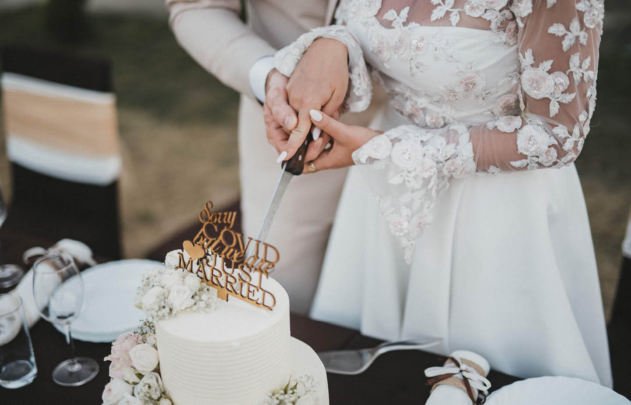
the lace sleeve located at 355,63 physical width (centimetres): 13.1
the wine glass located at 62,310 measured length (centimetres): 17.9
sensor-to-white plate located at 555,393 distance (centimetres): 104.6
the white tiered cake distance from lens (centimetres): 91.0
